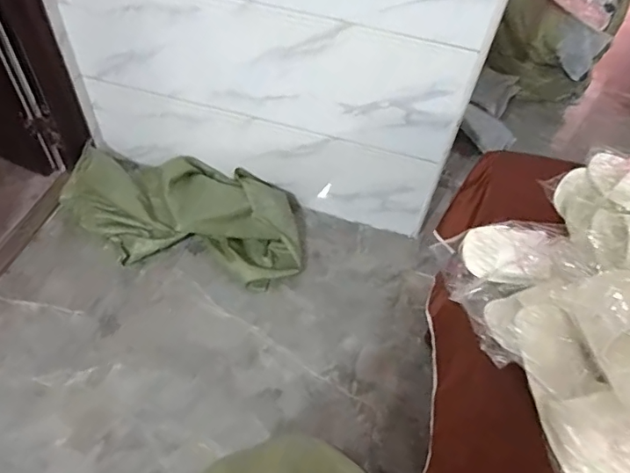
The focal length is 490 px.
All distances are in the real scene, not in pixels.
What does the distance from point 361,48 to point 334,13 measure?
12.4 centimetres

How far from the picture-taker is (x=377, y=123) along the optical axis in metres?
1.648

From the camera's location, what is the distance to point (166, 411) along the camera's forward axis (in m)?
1.489

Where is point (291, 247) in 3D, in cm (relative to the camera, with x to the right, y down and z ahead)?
(-8.7, 4.0, 181.3)

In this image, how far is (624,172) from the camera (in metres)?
0.846

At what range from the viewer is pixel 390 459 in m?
1.541

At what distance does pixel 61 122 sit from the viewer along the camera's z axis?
73.98 inches

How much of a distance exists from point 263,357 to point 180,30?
1096 millimetres

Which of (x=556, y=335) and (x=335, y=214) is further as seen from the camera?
(x=335, y=214)

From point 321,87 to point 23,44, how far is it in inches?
41.19

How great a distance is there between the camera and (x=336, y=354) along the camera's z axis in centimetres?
170.2

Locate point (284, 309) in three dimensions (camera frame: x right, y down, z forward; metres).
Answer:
(-0.111, 0.264, 1.778)

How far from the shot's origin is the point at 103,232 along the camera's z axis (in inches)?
71.59

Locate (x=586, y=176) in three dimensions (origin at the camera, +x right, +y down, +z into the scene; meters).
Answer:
(0.490, -0.109, 0.891)

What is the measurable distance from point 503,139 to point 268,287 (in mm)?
1498

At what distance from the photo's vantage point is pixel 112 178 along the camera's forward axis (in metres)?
1.823

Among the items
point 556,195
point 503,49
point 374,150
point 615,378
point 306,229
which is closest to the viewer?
point 615,378

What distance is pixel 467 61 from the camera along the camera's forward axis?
139.0cm

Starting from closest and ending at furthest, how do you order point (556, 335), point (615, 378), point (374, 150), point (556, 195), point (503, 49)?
point (615, 378), point (556, 335), point (556, 195), point (374, 150), point (503, 49)

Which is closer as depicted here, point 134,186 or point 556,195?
point 556,195

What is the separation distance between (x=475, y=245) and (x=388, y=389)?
0.896 m

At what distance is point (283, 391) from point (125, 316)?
1.963ft

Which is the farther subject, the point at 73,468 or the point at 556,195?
the point at 73,468
